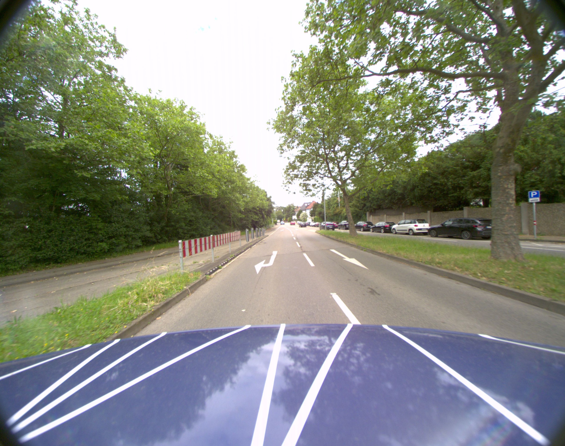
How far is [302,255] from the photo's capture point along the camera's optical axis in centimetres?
1002

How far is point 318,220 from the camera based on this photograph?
67.6m

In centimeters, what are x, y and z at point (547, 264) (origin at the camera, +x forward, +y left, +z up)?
(528, -700, -103)

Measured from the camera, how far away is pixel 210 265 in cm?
835

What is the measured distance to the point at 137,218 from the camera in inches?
538

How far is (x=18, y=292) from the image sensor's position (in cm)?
685

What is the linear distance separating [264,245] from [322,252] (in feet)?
19.2

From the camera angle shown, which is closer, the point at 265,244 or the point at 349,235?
the point at 265,244

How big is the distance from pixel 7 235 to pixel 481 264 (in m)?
17.5

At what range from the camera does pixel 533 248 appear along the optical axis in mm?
10245

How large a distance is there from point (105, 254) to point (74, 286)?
244 inches

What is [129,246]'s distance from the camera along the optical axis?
13644mm

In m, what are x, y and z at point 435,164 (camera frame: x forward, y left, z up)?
(19.25, -14.73, 5.89)

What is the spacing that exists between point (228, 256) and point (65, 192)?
840 centimetres

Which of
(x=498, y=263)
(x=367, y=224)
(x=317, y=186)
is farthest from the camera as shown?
(x=367, y=224)

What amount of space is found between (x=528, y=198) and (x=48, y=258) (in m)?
26.7

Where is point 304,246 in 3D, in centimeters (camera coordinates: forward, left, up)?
(1373, -146, -148)

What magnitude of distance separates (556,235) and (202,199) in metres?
31.9

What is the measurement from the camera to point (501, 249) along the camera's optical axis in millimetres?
5404

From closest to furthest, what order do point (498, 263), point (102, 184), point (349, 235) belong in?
point (498, 263) < point (102, 184) < point (349, 235)

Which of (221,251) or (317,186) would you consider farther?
(317,186)

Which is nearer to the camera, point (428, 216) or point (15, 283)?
point (15, 283)

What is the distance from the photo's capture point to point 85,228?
10667 mm
